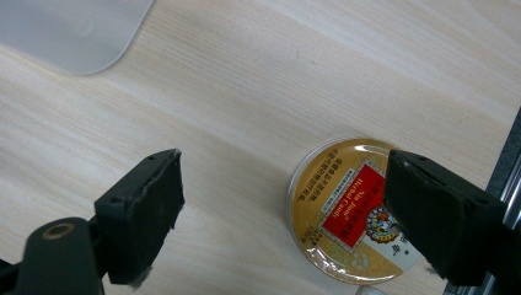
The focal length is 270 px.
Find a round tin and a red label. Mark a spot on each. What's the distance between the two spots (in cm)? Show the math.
Round tin: pixel (349, 241), depth ≈ 12.5 cm
Red label: pixel (344, 224), depth ≈ 12.5 cm
Gap in the image plane ≈ 0.8 cm
Depth gap = 12.5 - 12.5 = 0.0 cm
Total distance = sqrt(gap in the image plane^2 + depth gap^2) = sqrt(0.8^2 + 0.0^2) = 0.8 cm
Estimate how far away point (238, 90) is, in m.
0.151
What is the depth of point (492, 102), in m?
0.156
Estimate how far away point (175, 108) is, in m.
0.149
